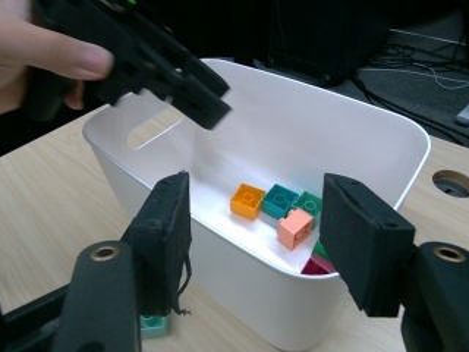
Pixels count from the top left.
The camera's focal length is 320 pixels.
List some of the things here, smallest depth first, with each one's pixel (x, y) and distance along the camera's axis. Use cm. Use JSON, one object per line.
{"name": "teal toy block", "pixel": [151, 326], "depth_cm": 28.7}
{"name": "orange toy block", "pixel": [293, 229], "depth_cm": 32.3}
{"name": "white plastic bin", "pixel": [290, 134], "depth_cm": 35.5}
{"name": "teal toy block", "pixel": [307, 201], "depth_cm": 36.0}
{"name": "orange toy block", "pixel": [246, 201], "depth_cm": 36.7}
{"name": "teal toy block", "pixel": [279, 200], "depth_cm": 37.1}

